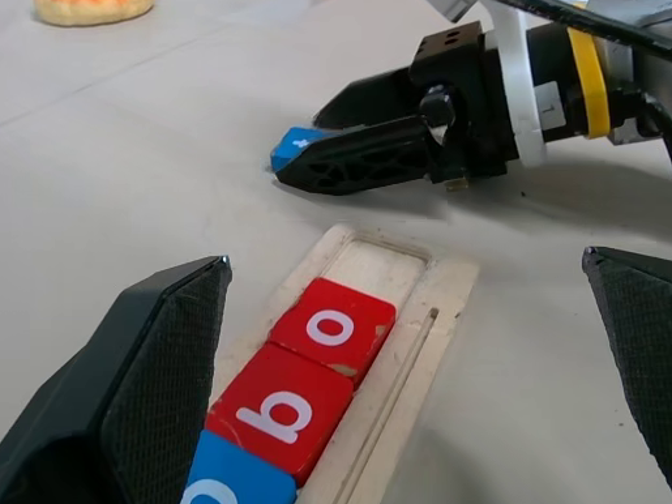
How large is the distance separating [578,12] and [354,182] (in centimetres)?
10.7

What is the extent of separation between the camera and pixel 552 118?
7.45 inches

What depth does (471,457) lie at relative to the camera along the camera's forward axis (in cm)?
13.7

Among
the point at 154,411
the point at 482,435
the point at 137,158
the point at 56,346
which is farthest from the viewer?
the point at 137,158

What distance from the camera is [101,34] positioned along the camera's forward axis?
0.41m

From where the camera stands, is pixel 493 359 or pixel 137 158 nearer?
pixel 493 359

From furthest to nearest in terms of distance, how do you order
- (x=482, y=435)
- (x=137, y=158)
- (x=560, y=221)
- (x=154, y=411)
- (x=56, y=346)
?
(x=137, y=158), (x=560, y=221), (x=56, y=346), (x=482, y=435), (x=154, y=411)

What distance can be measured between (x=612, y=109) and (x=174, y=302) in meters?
0.17

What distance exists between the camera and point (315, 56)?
1.176 ft

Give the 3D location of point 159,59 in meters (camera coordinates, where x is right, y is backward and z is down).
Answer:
(-0.121, -0.359, -0.134)

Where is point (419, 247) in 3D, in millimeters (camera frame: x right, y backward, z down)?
(33, -199, -2)

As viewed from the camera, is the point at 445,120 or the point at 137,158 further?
the point at 137,158

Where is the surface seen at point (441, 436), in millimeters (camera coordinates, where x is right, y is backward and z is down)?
(30, -142, 52)

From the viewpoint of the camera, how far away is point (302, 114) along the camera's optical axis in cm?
29.0

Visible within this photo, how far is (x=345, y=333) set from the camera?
161 millimetres

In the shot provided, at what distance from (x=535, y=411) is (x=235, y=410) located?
8.5 cm

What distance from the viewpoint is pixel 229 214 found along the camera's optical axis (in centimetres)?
22.3

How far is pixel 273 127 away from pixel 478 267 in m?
0.14

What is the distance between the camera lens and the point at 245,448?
131mm

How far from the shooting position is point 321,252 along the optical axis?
0.651 ft

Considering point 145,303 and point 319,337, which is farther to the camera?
point 319,337

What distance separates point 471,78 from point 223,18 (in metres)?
0.31

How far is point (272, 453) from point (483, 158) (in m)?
0.14
